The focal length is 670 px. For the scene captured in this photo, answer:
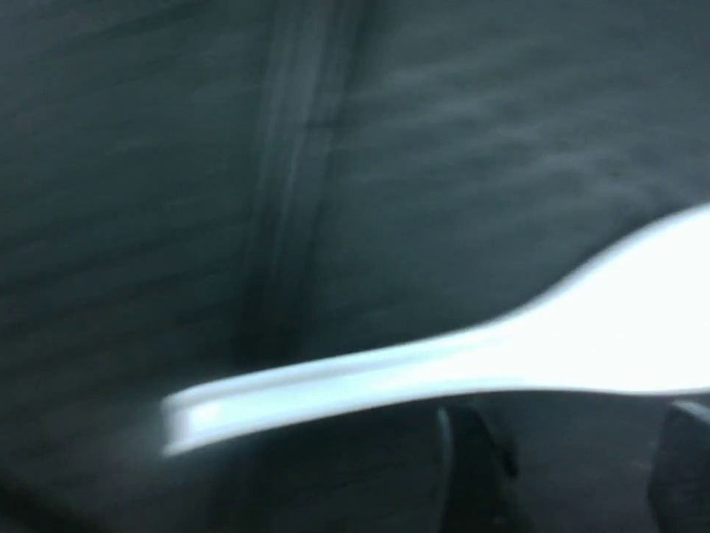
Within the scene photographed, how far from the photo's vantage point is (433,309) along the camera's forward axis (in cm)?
17.7

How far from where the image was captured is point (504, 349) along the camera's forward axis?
0.166m

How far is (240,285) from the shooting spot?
17.6cm

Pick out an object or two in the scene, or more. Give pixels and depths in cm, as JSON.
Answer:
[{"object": "spoon", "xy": [504, 356], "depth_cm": 16.6}]

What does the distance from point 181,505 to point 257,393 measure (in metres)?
0.039

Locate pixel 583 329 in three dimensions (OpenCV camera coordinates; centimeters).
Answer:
(5.5, 1.5, 16.4)

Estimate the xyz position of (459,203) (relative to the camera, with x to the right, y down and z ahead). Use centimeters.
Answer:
(2.7, -1.6, 17.6)

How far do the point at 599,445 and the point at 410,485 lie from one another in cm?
5.0

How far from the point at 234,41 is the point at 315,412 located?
9.9 cm

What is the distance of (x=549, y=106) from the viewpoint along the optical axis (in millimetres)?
175

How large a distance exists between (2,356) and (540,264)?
0.145 meters

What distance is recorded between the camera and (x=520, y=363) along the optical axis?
0.165 m

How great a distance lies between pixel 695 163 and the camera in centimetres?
17.6

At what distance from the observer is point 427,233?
0.577 ft

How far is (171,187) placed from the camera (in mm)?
176
